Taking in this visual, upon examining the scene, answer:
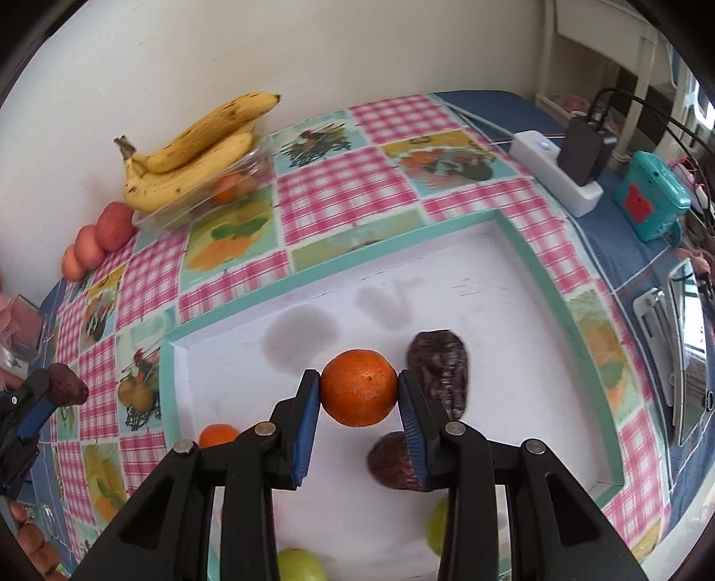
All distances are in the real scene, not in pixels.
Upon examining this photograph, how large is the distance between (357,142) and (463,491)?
0.348 meters

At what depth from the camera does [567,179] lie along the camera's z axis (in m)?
0.192

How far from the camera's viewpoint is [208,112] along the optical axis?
0.916 ft

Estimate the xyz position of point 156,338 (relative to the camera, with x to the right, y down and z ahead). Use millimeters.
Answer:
(-203, 32, 224)

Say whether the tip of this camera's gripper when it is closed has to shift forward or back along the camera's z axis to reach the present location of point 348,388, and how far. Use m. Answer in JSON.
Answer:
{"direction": "back", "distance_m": 0.019}

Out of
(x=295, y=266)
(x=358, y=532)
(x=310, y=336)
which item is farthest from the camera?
(x=295, y=266)

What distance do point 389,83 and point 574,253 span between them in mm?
356

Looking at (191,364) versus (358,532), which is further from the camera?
(191,364)

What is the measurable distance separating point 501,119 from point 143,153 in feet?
1.787

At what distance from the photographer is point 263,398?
18.2cm

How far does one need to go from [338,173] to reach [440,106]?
0.211 m

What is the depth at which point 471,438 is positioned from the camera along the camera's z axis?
7.2 cm

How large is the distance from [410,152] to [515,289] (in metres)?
0.190

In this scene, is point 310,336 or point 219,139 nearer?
point 310,336

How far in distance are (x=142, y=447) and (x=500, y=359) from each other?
1.059 ft

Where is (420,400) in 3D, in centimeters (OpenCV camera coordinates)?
(2.4, 3.4, 9.5)

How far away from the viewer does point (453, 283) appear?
193 millimetres

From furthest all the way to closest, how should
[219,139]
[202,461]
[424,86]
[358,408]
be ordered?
[424,86], [219,139], [358,408], [202,461]

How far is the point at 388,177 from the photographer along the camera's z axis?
0.244 meters

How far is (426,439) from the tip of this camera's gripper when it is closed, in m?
0.058

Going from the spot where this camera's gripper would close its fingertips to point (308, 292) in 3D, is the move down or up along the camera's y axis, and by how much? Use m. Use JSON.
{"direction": "up", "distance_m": 0.048}

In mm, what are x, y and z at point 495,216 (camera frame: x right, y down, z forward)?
(108, -70, 185)

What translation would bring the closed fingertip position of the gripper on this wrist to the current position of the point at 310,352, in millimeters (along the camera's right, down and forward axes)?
(-33, -5, 61)

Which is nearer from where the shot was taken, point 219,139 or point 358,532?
point 358,532

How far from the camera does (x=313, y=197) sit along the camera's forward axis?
0.823ft

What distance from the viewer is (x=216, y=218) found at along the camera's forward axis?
27.4 cm

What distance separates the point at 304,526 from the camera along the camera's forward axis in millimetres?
139
